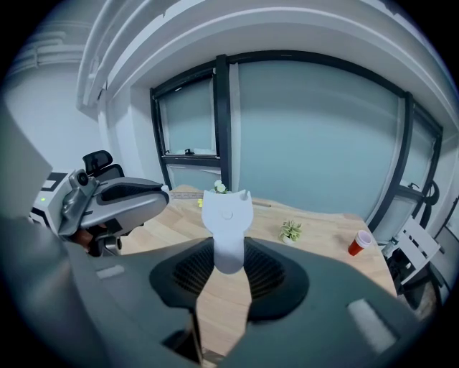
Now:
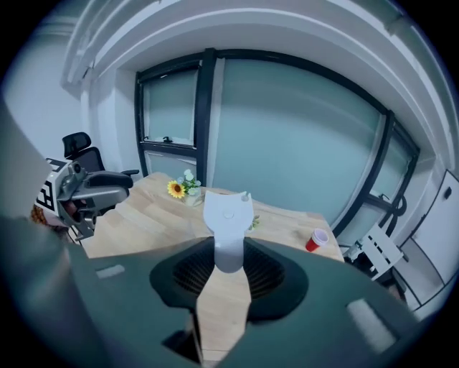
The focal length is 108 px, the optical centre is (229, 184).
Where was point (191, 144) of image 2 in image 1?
[213, 153]
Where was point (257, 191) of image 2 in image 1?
[285, 196]
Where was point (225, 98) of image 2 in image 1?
[243, 103]
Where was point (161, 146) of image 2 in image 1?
[183, 159]
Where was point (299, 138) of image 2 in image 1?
[325, 135]
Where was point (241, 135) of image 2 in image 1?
[264, 139]
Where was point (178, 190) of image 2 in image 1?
hidden
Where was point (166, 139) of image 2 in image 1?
[188, 151]
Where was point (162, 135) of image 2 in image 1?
[183, 148]
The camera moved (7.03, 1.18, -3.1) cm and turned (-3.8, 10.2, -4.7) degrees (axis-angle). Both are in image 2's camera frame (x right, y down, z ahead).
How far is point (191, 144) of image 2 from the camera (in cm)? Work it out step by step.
Match in image 1: (213, 153)
Lens distortion: small
With the camera's turn undone = (213, 153) rotated by (3.8, -10.2, 4.7) degrees = (195, 141)
Disparity in x = 195 - 191 = 4 px, too small to triangulate
Depth ≈ 97.5 cm
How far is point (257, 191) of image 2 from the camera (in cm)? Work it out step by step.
Match in image 1: (285, 196)
Lens distortion: small
With the camera's turn undone = (285, 196) rotated by (3.8, -10.2, 4.7) degrees = (261, 192)
Disparity in x = 261 - 257 = 4 px, too small to triangulate
Depth ≈ 103.3 cm
